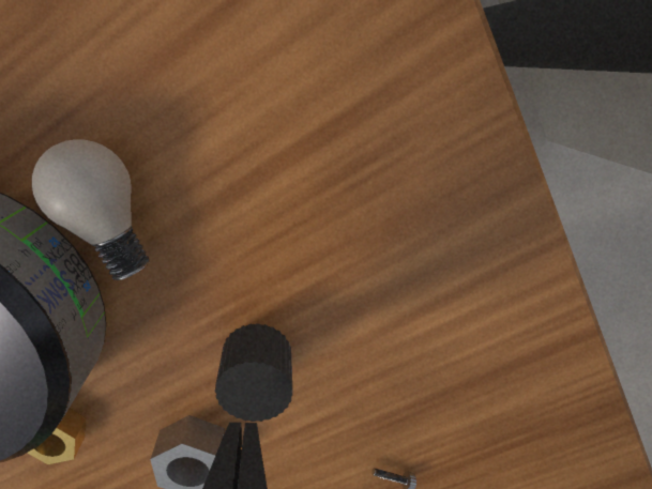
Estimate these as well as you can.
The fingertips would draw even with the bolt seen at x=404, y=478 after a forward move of 28 mm.
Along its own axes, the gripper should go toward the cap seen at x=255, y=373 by 3 mm right and 11 mm up.
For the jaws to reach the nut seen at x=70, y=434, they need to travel 66 mm left, 27 mm down and 24 mm forward.
